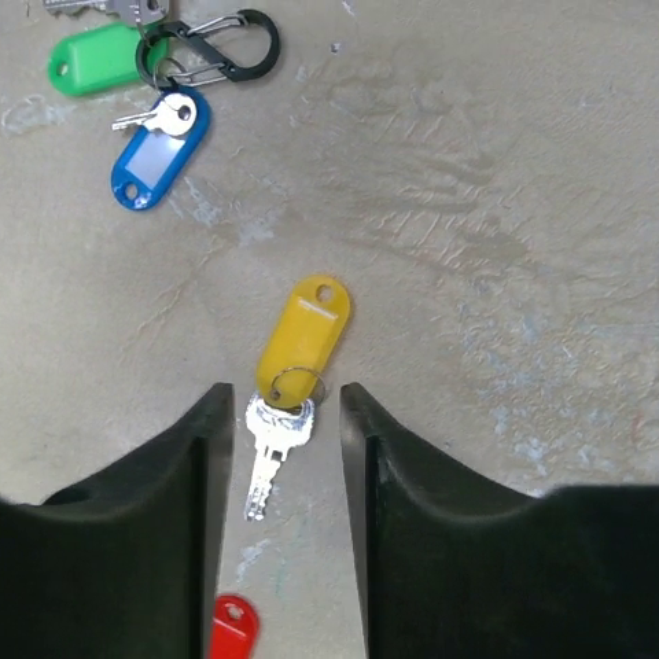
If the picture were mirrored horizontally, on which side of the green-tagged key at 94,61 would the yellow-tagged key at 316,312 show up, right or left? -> left
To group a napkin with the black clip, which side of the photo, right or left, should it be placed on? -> left
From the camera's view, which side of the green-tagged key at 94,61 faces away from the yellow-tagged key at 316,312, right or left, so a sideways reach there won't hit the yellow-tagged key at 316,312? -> left
